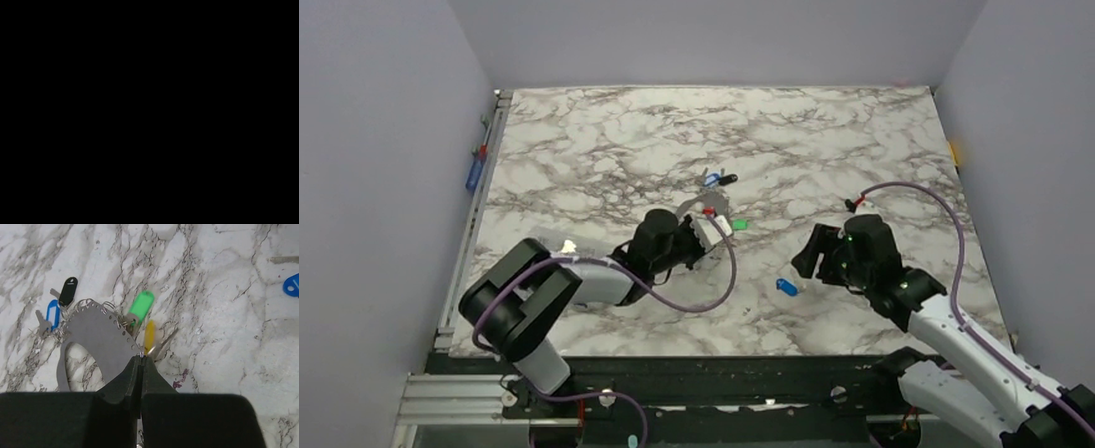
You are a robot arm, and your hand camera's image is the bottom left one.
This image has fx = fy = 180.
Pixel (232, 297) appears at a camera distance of 8 inches.
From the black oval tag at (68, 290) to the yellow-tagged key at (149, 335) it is 6 inches.
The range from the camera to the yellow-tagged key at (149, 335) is 8 inches.
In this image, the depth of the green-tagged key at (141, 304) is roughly 9 inches.
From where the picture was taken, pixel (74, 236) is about 12 inches away.
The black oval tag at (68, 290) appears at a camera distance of 10 inches.
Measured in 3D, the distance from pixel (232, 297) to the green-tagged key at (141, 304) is 4 inches.
